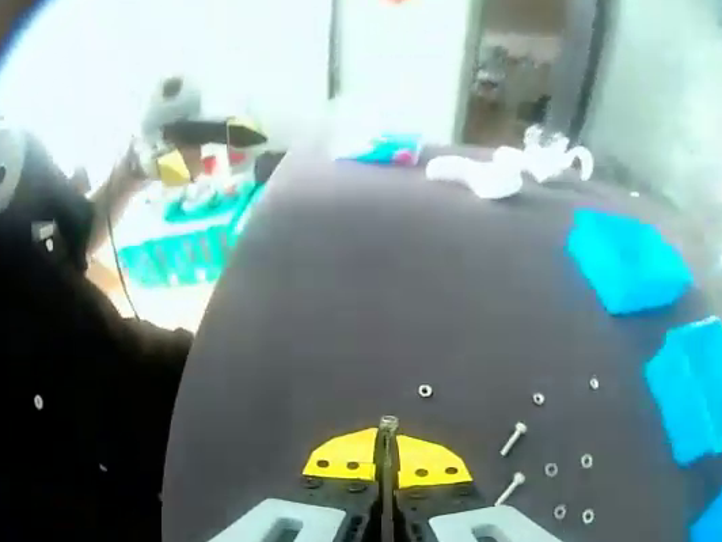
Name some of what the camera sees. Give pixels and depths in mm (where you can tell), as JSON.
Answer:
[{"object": "blue bins", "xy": [698, 387]}, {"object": "counter", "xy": [337, 303], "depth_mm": 225}]

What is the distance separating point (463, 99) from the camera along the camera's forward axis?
1.293 metres

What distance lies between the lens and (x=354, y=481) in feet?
0.215

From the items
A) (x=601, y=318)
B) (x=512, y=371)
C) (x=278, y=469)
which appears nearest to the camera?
(x=278, y=469)

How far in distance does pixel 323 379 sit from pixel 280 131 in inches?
67.18

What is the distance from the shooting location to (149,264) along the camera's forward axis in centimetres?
121.3

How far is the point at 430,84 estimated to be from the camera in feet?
4.209

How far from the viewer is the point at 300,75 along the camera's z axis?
1308 mm

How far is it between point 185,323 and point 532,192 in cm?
137.0

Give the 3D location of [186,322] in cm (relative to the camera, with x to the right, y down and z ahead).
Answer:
(-81.9, 21.6, 114.7)

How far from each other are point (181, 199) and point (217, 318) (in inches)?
52.95

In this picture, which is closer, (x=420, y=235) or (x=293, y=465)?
(x=293, y=465)

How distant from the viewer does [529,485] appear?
0.111m

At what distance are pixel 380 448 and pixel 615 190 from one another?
71.8cm

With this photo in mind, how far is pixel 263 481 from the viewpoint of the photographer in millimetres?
126

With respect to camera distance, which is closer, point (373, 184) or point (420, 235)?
point (420, 235)

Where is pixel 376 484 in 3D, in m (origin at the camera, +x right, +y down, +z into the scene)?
(0.003, 0.059, 0.064)

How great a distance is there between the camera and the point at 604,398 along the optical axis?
141mm
